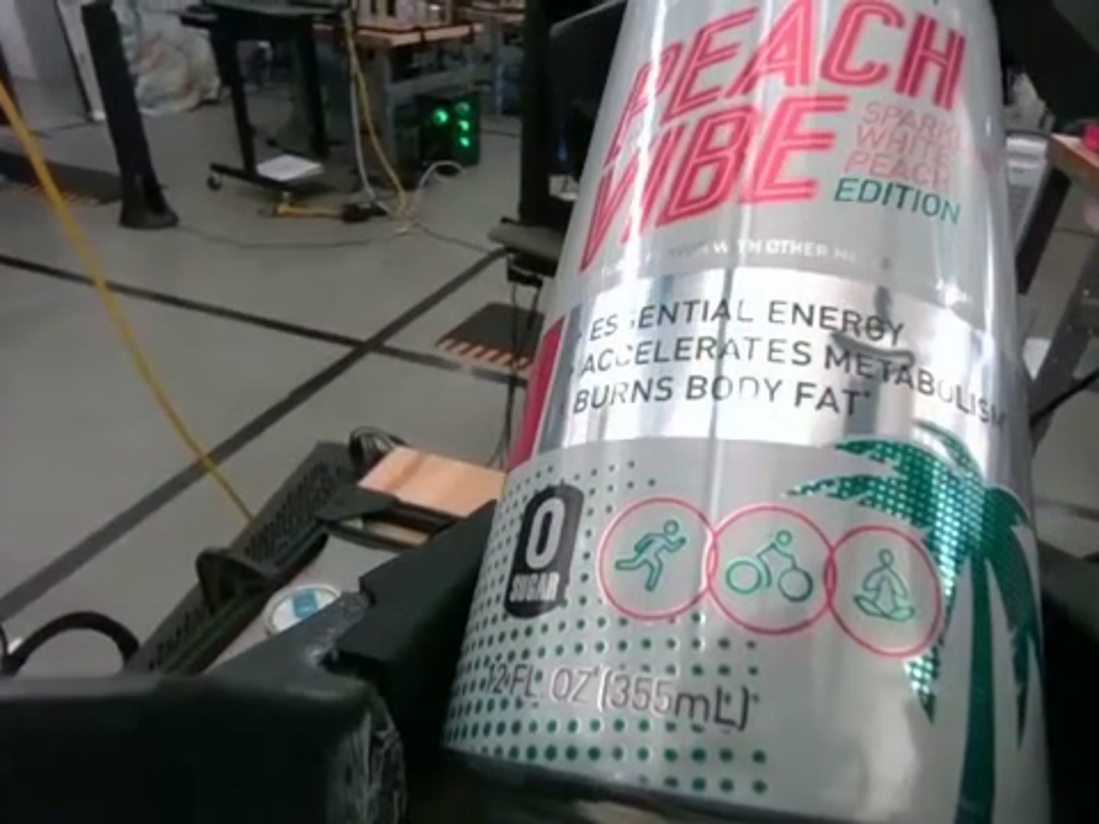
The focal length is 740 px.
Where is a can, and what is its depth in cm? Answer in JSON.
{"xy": [754, 642], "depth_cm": 6.3}
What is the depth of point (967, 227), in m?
0.082
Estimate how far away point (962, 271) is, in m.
0.080
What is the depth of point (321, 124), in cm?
407.6
